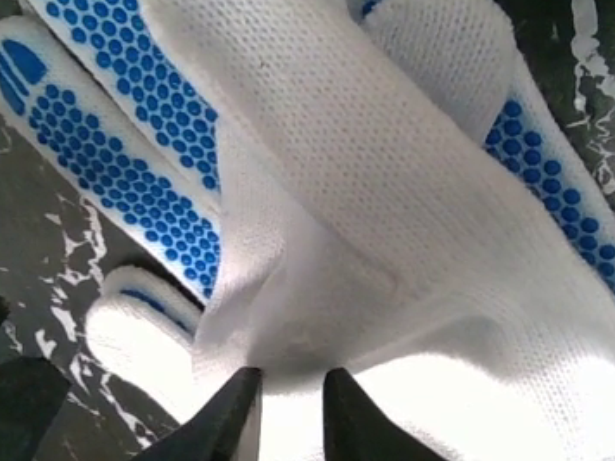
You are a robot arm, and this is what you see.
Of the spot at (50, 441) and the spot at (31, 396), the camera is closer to the spot at (31, 396).
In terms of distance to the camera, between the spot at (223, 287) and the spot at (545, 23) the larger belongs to the spot at (223, 287).
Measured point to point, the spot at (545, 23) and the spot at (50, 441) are 241 mm apart.
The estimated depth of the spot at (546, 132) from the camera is 126 mm.
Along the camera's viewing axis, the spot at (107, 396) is 235 mm out.
